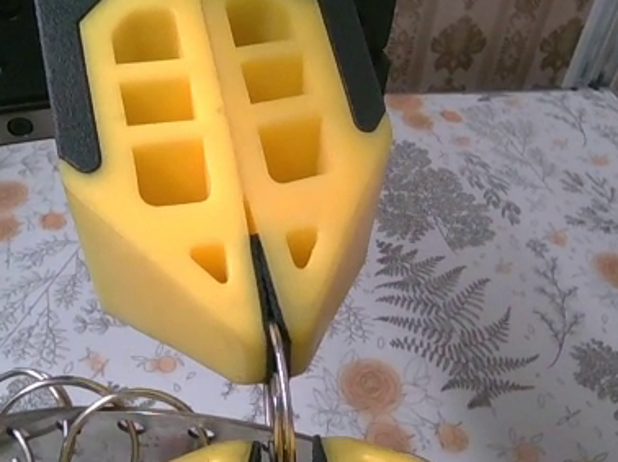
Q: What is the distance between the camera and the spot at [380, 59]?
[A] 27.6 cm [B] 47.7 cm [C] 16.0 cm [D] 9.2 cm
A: C
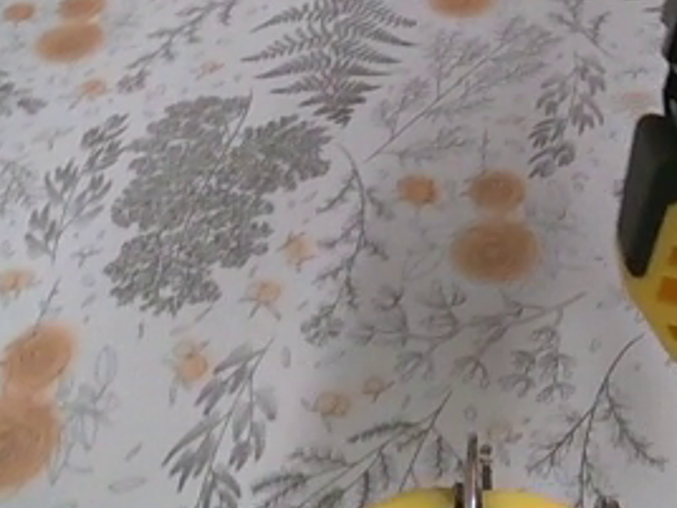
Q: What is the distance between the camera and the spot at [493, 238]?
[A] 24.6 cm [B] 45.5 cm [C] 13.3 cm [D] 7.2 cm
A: B
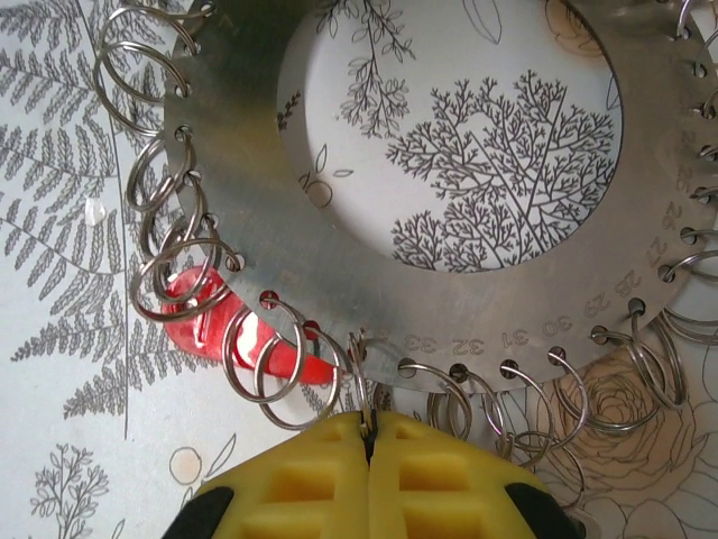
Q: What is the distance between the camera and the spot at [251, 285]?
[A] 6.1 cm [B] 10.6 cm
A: B
